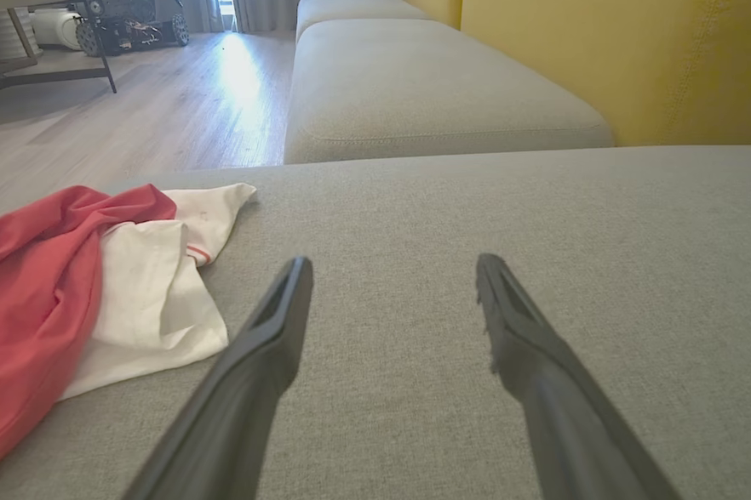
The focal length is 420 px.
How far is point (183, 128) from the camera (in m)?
1.587
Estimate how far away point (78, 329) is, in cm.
22.0
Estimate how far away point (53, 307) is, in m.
0.223
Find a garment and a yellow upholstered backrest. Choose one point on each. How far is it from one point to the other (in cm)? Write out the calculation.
Garment: at (158, 332), depth ≈ 22.9 cm
Yellow upholstered backrest: at (677, 8), depth ≈ 61.6 cm
Offset across the image ≈ 69.0 cm
Depth offset = 61.6 - 22.9 = 38.7 cm
Straight-line distance = √(offset across the image² + depth offset²) = √(69.0² + 38.7²) = 79.1 cm
